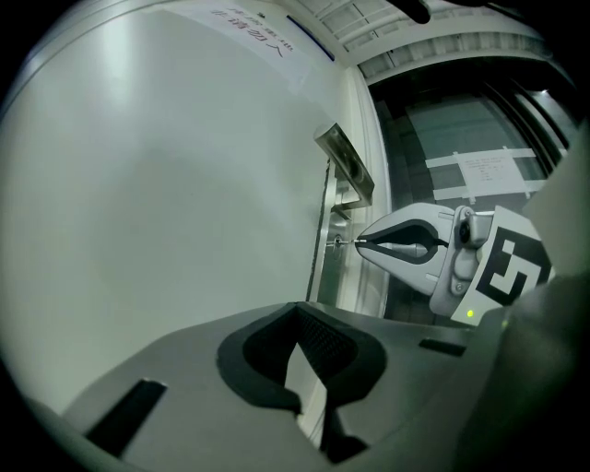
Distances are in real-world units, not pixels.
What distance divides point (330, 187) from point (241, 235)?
0.502 ft

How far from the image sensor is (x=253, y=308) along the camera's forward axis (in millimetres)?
120

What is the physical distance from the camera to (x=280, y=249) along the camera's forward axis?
0.15m

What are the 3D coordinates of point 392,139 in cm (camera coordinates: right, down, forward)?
(48.2, -47.1, 52.5)

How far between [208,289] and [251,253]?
4.6 centimetres

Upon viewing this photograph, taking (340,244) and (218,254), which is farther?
(340,244)

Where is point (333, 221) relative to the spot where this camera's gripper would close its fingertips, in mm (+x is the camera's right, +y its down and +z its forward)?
(48, -72, 87)

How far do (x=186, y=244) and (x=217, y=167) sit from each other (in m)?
0.07

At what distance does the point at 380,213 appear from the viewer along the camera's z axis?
0.27 meters

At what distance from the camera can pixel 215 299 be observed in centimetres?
9.7

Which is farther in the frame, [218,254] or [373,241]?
[373,241]

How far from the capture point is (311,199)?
0.603 feet

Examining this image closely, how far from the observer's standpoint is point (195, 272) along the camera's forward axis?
89 mm

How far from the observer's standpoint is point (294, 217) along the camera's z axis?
0.16 m

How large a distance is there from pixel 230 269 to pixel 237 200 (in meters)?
0.06

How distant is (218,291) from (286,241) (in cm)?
8.4

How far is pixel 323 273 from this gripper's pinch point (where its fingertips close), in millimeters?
78

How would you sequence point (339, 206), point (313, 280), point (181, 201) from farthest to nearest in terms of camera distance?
1. point (339, 206)
2. point (313, 280)
3. point (181, 201)

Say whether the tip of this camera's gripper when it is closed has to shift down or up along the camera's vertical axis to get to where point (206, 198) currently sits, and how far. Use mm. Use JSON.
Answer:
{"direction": "up", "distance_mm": 82}

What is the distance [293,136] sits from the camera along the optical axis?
6.47 inches

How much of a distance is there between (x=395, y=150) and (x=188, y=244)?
30.99 inches

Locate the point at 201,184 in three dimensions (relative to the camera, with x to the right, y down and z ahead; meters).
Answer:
(-0.073, -0.039, 0.094)

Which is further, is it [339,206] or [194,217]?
[339,206]

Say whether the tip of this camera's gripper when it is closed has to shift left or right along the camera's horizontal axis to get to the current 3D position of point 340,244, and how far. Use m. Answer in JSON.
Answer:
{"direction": "right", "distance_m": 0.062}

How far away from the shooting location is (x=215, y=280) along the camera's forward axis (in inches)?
3.90

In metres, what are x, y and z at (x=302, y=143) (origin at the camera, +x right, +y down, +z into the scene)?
(0.011, -0.130, 0.177)

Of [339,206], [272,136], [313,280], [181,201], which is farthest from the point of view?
[339,206]
